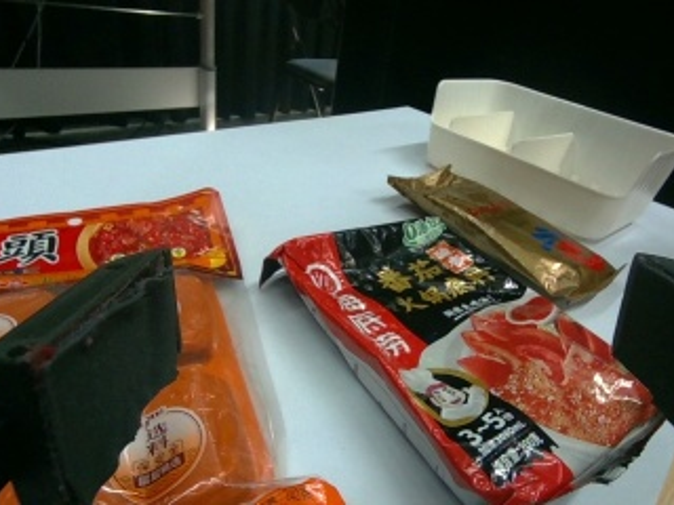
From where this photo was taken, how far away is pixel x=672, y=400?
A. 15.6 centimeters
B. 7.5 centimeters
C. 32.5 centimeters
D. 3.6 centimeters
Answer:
B
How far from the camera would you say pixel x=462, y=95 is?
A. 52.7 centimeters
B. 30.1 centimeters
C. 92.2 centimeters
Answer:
A
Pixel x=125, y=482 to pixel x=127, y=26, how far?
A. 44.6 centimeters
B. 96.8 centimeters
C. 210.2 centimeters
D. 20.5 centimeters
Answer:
C
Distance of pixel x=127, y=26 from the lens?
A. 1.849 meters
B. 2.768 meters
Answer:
A
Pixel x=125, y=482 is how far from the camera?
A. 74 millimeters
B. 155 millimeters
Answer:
B
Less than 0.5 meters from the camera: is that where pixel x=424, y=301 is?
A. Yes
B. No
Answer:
A
